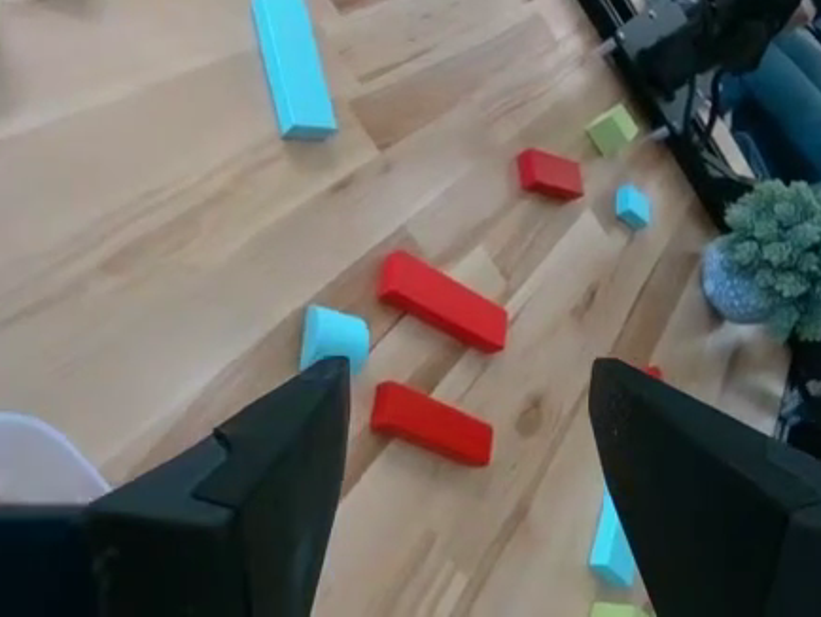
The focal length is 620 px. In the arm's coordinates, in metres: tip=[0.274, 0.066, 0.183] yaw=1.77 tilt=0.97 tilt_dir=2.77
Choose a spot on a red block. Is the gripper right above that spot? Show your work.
Red block: pixel (411, 417)
Where the gripper would land: (156, 484)
Error right in the image ≈ 0.120 m
Error up in the image ≈ 0.041 m
Image right, in the arm's axes = (cos(yaw), sin(yaw)) = (cos(1.77), sin(1.77)) = (-0.198, 0.980)
Image up, in the arm's axes = (-sin(yaw), cos(yaw)) = (-0.980, -0.198)
Move = error right × image right + error up × image up = 0.120 × (-0.198, 0.980) + 0.041 × (-0.980, -0.198) = (-0.064, 0.109) m
New position = tip + move = (0.274, 0.066) + (-0.064, 0.109) = (0.210, 0.175) m
Length of the move = √((-0.064)² + 0.109²) = 0.126 m
Lined up (within 0.02 m)? 0.126 ≥ 0.02, so no
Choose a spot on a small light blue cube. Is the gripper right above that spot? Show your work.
Small light blue cube: pixel (335, 330)
Where the gripper would land: (156, 484)
Error right in the image ≈ 0.071 m
Error up in the image ≈ 0.079 m
Image right, in the arm's axes = (cos(yaw), sin(yaw)) = (cos(1.77), sin(1.77)) = (-0.198, 0.980)
Image up, in the arm's axes = (-sin(yaw), cos(yaw)) = (-0.980, -0.198)
Move = error right × image right + error up × image up = 0.071 × (-0.198, 0.980) + 0.079 × (-0.980, -0.198) = (-0.091, 0.054) m
New position = tip + move = (0.274, 0.066) + (-0.091, 0.054) = (0.183, 0.120) m
Length of the move = √((-0.091)² + 0.054²) = 0.106 m
Lined up (within 0.02 m)? 0.106 ≥ 0.02, so no
